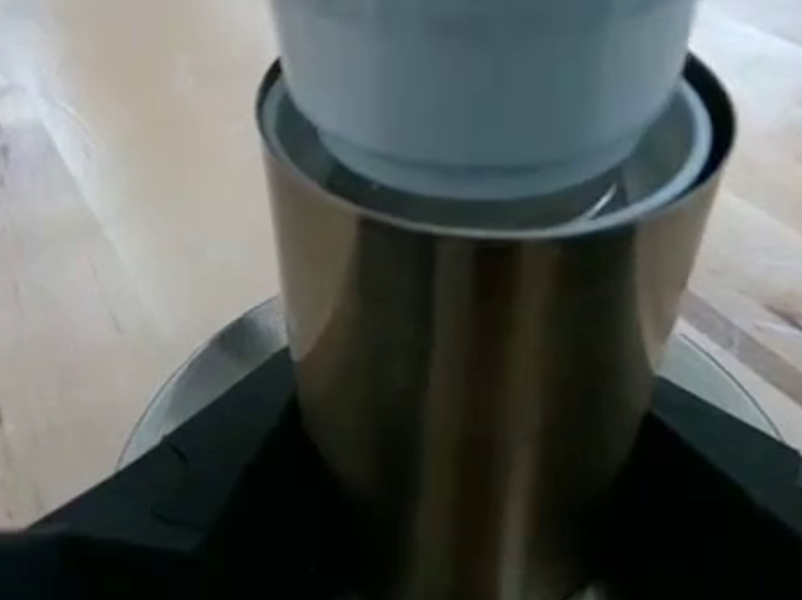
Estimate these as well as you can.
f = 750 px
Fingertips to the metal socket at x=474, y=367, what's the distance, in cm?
4.7 cm
